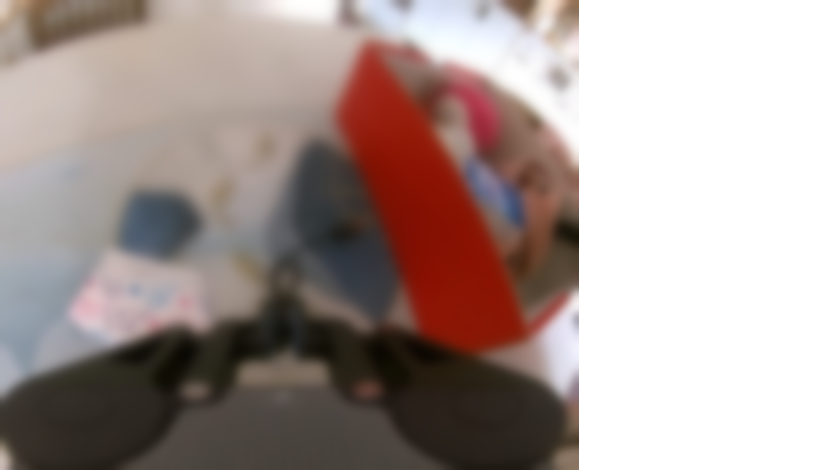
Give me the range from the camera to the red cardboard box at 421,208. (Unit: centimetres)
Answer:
20.3
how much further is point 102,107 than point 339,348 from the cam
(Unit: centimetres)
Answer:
19.0
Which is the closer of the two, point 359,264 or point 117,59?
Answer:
point 359,264
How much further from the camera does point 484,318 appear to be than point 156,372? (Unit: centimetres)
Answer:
8.7
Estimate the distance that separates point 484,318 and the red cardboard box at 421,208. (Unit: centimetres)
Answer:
9.4
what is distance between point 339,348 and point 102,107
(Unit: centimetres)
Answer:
35.4
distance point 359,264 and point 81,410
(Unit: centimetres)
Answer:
22.7
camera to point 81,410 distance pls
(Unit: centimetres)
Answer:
4.2
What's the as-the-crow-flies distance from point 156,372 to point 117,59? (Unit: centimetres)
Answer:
44.4
